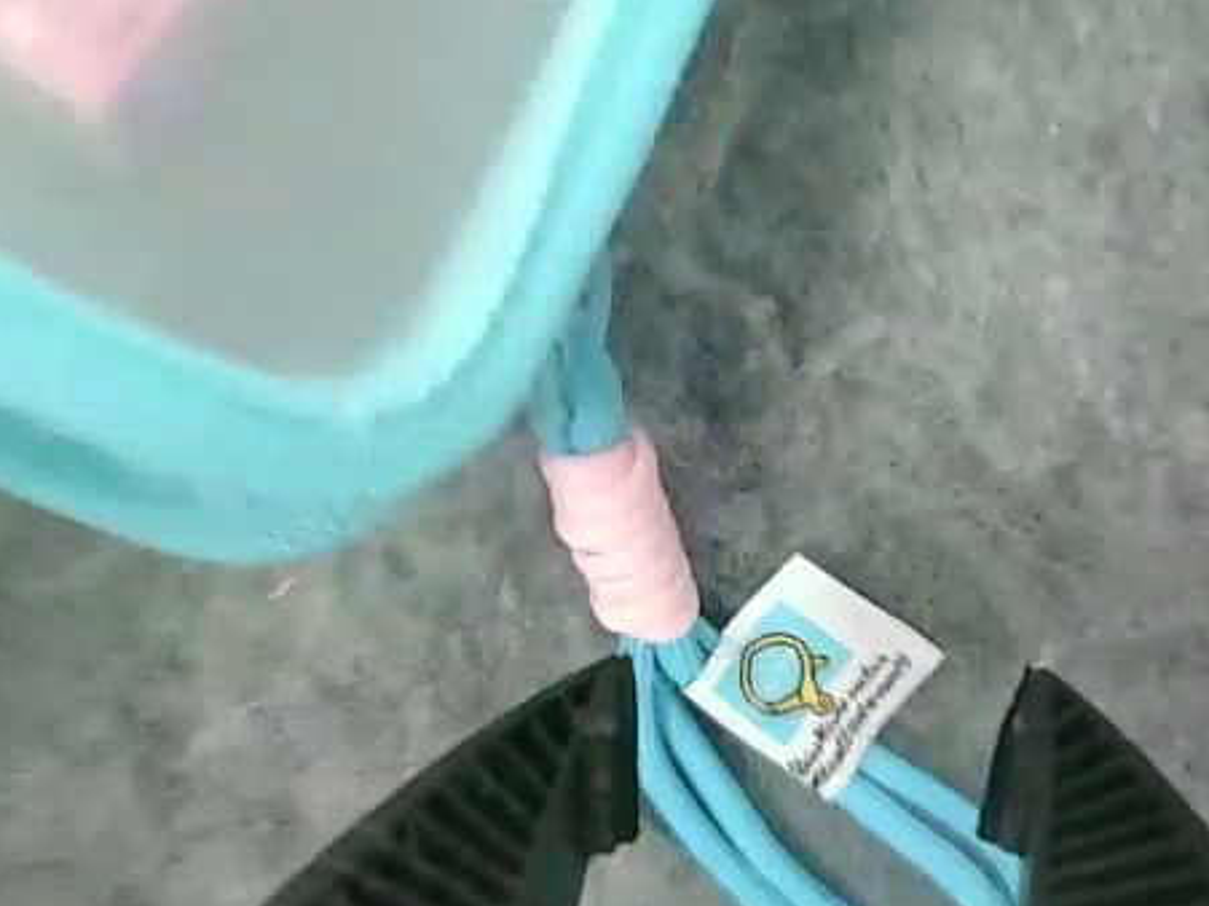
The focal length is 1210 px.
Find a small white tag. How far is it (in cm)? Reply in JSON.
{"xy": [810, 671], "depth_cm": 18.7}
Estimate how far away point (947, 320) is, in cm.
18.5
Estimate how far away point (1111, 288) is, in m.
0.187
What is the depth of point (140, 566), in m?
0.182
